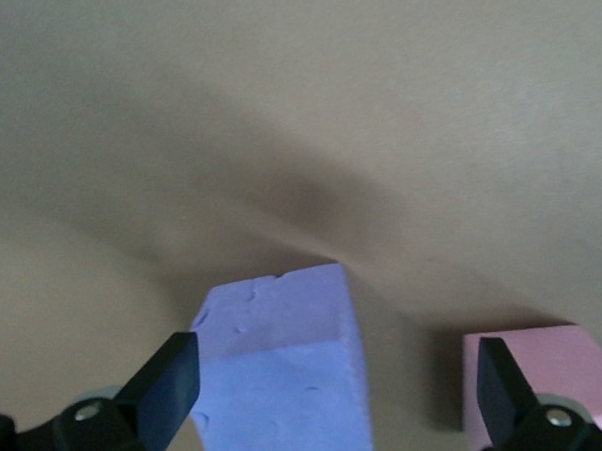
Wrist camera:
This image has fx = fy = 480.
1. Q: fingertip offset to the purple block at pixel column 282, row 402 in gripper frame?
To touch the purple block at pixel column 282, row 402, the robot must shift its gripper 0.019m to the left, 0.014m down and 0.003m back.
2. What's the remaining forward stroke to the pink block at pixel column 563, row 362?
For the fingertips to be even with the pink block at pixel column 563, row 362, the arm must advance 0.043m.
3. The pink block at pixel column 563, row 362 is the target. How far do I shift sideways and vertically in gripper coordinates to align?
To line the gripper up with the pink block at pixel column 563, row 362 in its own frame, it should move 0.096m to the right and 0.022m down.
